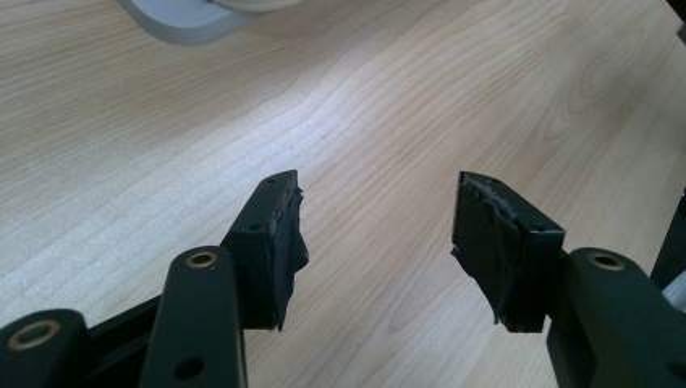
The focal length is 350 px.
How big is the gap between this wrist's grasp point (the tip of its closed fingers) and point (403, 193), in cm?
8.7

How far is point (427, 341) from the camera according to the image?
17.5 cm

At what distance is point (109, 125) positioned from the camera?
0.148 m

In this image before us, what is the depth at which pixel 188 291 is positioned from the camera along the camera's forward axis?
6.3cm

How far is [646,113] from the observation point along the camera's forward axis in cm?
32.8

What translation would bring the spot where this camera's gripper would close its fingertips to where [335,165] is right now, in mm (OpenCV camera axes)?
(-14, -17, 72)

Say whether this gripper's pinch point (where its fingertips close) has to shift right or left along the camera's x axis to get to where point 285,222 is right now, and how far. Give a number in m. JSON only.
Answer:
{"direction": "left", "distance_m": 0.024}

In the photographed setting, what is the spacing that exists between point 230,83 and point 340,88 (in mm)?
60

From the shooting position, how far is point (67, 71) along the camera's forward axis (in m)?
0.148

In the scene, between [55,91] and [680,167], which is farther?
[680,167]

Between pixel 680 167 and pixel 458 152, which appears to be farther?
pixel 680 167

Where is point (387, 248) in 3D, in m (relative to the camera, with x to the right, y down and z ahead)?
(0.023, 0.028, 0.181)

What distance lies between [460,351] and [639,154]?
10.23 inches

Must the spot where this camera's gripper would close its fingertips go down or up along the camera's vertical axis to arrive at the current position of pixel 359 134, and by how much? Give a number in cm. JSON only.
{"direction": "up", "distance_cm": 3.5}

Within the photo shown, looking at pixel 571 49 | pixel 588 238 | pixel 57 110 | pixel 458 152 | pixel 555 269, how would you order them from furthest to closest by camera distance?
1. pixel 571 49
2. pixel 588 238
3. pixel 458 152
4. pixel 57 110
5. pixel 555 269

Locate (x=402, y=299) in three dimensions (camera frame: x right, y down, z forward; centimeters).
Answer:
(2.9, 5.3, 17.6)

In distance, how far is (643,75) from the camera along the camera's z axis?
348mm

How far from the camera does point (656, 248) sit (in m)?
0.272

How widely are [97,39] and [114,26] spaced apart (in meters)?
0.010

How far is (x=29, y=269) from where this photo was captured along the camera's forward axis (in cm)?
12.4

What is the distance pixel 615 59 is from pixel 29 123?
446mm

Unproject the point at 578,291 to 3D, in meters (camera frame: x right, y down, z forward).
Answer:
(0.043, 0.018, 0.064)

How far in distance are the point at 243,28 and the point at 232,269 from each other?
160 mm

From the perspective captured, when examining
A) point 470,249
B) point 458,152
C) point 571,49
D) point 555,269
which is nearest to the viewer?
point 555,269

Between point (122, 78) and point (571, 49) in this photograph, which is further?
point (571, 49)

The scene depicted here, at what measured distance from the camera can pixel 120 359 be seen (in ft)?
0.197

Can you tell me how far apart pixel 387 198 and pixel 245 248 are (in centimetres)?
12.5
